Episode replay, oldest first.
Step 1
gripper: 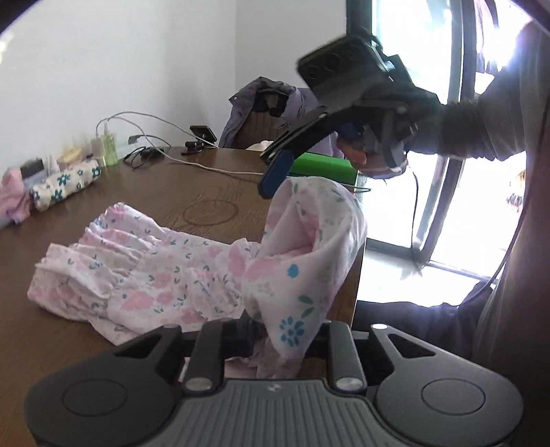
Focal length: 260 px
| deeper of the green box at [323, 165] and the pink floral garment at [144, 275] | the green box |
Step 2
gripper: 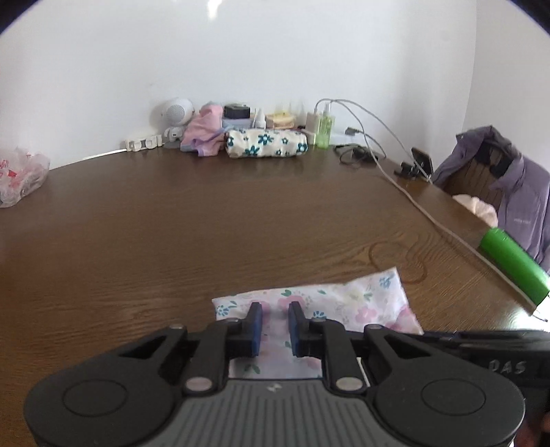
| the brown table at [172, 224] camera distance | 302 mm |
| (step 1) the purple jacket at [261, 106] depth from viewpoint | 953 mm |
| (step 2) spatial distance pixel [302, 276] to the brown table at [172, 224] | 175 mm |
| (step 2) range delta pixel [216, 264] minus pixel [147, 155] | -279 mm |
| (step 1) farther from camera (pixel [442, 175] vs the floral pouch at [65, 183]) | pixel [442, 175] |
